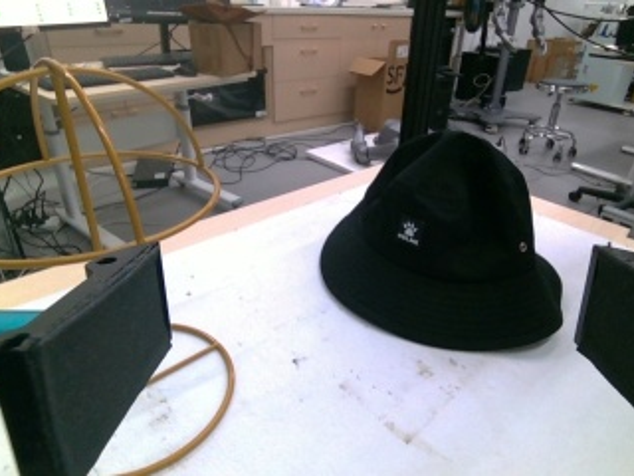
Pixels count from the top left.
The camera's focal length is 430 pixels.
> Is the spot at <363, 231> more than 90 centimetres from where the picture was taken?
no
> Kindly provide the distance between the spot at <171, 401> and the spot at <302, 22>. Spell it out.
two hundred ninety-six centimetres
> Farther one, the spot at <266, 44> or the spot at <151, 395>?
the spot at <266, 44>
